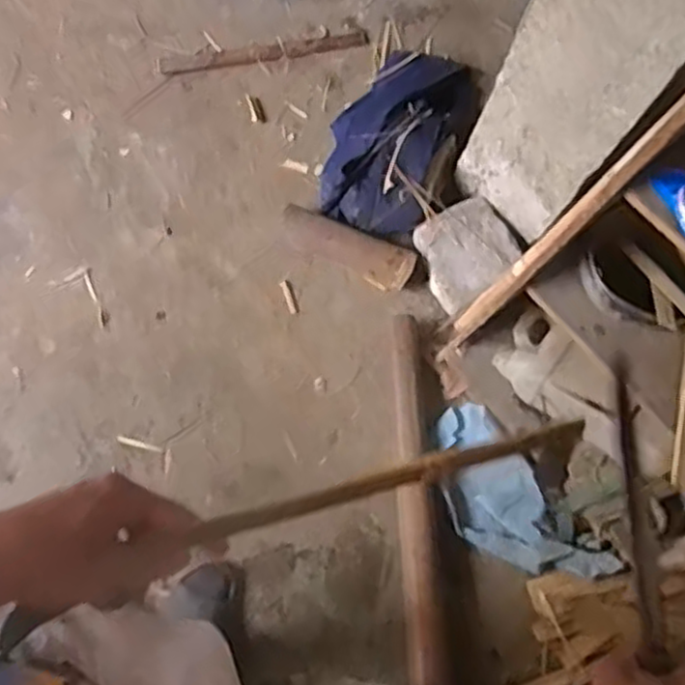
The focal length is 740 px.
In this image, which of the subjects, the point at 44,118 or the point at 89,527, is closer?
the point at 89,527

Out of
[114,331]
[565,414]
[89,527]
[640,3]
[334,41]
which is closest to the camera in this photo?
[89,527]

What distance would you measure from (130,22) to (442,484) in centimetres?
125.1

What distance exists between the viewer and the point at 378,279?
150.9 cm

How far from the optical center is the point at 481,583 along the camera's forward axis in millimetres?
1416

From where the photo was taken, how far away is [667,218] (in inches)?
32.56

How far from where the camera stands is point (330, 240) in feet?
5.05

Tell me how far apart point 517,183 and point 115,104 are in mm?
908

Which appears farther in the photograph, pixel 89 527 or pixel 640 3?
pixel 640 3

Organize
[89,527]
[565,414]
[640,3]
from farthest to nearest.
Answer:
1. [565,414]
2. [640,3]
3. [89,527]

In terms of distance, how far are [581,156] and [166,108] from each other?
0.91 m

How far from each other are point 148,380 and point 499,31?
1.12 metres

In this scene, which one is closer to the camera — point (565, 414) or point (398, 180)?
point (565, 414)

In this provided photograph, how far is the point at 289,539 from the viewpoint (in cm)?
138.9

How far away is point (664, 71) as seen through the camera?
0.99 metres

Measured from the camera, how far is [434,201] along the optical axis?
1516 mm

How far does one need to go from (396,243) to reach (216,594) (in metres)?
0.76

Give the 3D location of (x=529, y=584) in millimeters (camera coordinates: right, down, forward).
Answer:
(323, 419, 1401)

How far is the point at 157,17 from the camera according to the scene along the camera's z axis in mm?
1657

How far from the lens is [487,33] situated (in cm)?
169.3

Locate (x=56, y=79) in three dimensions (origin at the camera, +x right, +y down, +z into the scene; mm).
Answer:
(-663, -609, 1605)

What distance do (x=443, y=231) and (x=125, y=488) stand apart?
1.15m

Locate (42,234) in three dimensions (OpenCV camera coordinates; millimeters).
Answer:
(-641, -230, 1509)
